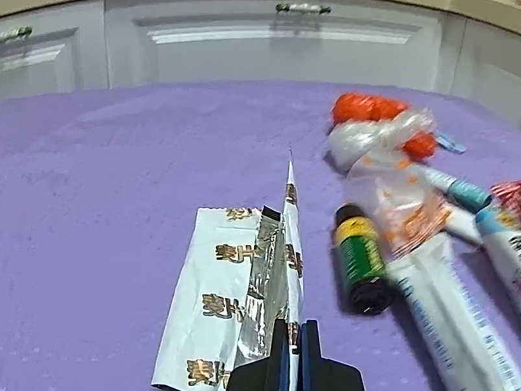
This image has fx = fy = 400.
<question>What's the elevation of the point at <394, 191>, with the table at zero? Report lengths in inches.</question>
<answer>roughly 1.2 in</answer>
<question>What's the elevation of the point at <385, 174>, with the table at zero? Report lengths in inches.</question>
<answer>roughly 1.5 in</answer>
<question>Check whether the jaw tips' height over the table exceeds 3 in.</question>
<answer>no</answer>
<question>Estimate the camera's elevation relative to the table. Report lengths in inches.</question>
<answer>roughly 5.6 in</answer>
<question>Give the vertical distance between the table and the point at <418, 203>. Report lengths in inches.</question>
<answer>roughly 1.0 in</answer>
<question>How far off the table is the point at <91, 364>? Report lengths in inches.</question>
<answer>roughly 0.0 in</answer>
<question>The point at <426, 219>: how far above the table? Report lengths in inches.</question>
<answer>roughly 0.6 in</answer>
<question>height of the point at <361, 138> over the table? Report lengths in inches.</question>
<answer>roughly 1.2 in</answer>
